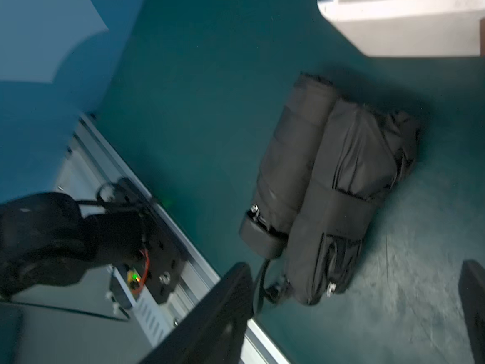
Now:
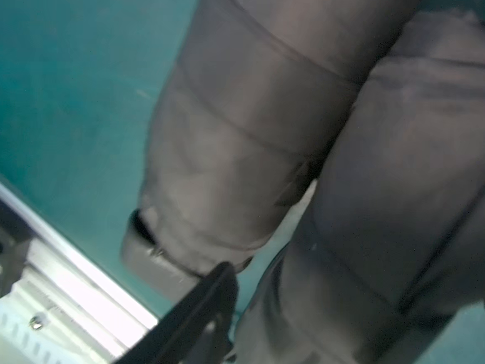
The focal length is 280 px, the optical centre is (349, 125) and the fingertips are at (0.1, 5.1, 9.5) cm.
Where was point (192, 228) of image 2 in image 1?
[277, 200]
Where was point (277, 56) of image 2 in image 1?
[303, 123]
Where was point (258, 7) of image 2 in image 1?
[297, 111]
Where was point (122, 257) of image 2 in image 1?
[241, 234]
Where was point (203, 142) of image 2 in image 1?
[278, 154]
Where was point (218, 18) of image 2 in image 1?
[287, 117]
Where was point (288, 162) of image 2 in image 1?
[307, 160]
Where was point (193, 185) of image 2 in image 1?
[278, 178]
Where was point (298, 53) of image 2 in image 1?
[308, 121]
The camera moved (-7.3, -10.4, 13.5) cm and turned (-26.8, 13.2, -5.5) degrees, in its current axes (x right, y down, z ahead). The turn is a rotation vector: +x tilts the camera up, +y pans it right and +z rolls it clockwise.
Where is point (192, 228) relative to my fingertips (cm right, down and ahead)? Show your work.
In image 1: (277, 200)
Lens distortion: small
Corrected for the turn = (277, 200) rotated by (26.8, -13.2, 5.5) degrees = (201, 55)
Shift in y = 55 − 228 = -173 px
Pixels from centre = 55 − 125 = -70 px
Depth = (focal length × move down − pixels from centre × move ahead) / shift = (280 × (-10.4) − (-70) × 13.5) / (-173) = (-2912 − (-945)) / (-173) = -1967 / (-173) = 11.4 cm
Right of the camera ≈ -6.5 cm
Down from the camera ≈ 3.9 cm
Offset = (right, down, depth) − fingertips = (-6.5, 3.9, 11.4) − (0.1, 5.1, 9.5) = (-6.6, -1.2, 1.9) cm
Is that point where the fingertips would close? no
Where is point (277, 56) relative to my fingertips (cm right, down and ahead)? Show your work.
In image 1: (303, 123)
Lens distortion: small
Corrected for the turn = (303, 123) rotated by (26.8, -13.2, 5.5) degrees = (228, -35)
Shift in y = -35 − 56 = -91 px
Pixels from centre = -35 − 125 = -160 px
Depth = (focal length × move down − pixels from centre × move ahead) / shift = (280 × (-10.4) − (-160) × 13.5) / (-91) = (-2912 − (-2160)) / (-91) = -752 / (-91) = 8.3 cm
Right of the camera = (x − centre x) × depth / focal length = (277 − 349) × 8.3 / 280 = -2.1 cm
Down from the camera = (y − centre y) × depth / focal length = (56 − 125) × 8.3 / 280 = -2.0 cm
Offset = (right, down, depth) − fingertips = (-2.1, -2.0, 8.3) − (0.1, 5.1, 9.5) = (-2.2, -7.1, -1.2) cm
Is that point where the fingertips would close? no
